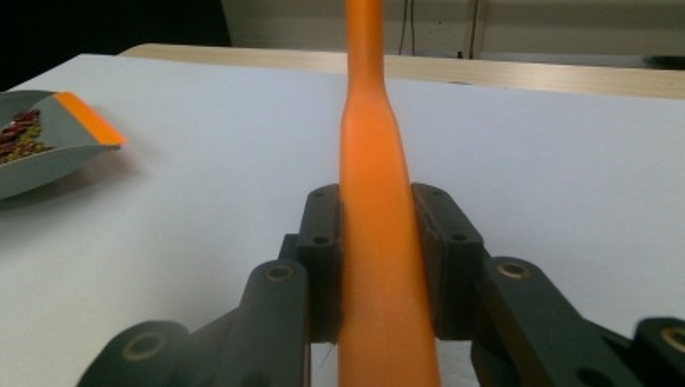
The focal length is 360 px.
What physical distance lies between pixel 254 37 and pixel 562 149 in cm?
158.5

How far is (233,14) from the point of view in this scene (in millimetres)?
1557

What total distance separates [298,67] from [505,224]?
13.46 inches

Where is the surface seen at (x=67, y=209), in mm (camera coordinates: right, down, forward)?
(-207, 12, 272)

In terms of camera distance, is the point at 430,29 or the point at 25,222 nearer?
the point at 25,222

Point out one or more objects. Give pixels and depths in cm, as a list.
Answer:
- brush handle [378,269]: 8.6 cm

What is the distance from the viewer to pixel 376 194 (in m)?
0.104

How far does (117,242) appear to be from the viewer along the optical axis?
0.239 metres

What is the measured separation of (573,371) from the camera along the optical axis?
0.047m

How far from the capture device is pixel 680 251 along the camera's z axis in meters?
0.185

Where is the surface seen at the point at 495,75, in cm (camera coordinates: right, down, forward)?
(16.2, -12.5, 38.3)

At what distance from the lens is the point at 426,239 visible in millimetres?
86

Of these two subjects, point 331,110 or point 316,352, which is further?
point 331,110

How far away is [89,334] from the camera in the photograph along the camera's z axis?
19.1cm

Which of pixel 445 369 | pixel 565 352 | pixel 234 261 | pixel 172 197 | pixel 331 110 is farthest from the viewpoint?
pixel 331 110

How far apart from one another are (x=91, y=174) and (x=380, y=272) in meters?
0.312

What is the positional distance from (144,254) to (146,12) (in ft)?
3.412

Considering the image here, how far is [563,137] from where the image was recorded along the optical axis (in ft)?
0.864
